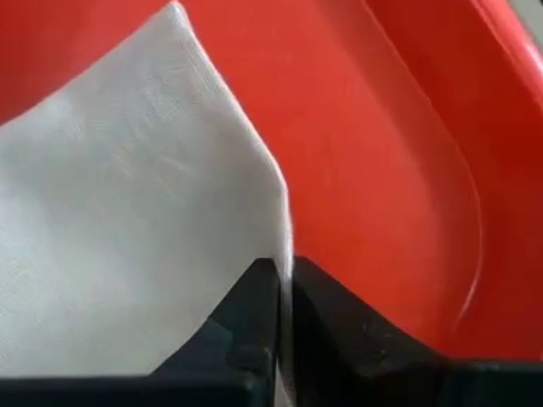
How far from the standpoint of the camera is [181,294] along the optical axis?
0.122 meters

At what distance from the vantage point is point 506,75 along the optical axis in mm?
126

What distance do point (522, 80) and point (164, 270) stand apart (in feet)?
0.347

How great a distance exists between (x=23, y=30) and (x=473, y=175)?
140 millimetres

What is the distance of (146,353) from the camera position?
0.119 metres

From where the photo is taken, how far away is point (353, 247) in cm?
13.8

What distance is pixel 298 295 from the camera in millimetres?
85

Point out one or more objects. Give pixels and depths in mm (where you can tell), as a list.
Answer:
- tray (397,125): 144 mm
- napkin (275,230)

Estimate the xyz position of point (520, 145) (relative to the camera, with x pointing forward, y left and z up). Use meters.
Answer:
(0.132, -0.068, 0.016)

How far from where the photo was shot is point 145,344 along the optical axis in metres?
0.120

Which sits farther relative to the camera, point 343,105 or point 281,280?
point 343,105

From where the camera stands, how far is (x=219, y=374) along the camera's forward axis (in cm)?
3.6

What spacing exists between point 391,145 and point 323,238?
3.6 cm

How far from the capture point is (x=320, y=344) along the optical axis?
72 mm

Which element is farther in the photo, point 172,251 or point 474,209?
point 474,209

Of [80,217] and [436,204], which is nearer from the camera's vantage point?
[80,217]

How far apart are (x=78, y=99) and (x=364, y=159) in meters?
0.084

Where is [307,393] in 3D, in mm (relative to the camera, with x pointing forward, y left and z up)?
(83, -6, -33)
